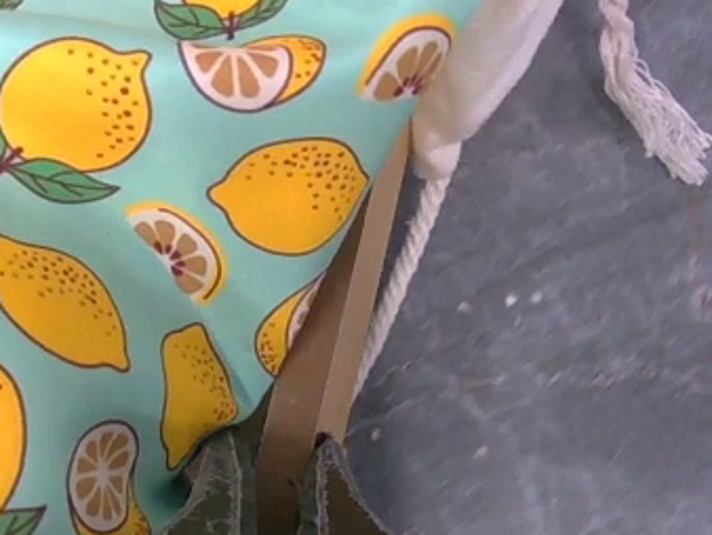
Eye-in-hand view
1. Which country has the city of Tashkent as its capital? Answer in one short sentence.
Tashkent is the capital of Uzbekistan.
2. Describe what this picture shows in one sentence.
A gripper reaches in beside a long, flat brown strip at the edge of a teal fabric item printed with lemons, with white cord next to it on a mottled grey surface.
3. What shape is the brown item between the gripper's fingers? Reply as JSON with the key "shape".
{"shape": "long, narrow and flat"}
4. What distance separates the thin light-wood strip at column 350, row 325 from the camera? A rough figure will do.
approx. 17 cm
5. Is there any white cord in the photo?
Yes, there is white cord in the photo.
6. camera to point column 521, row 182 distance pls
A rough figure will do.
approx. 25 cm
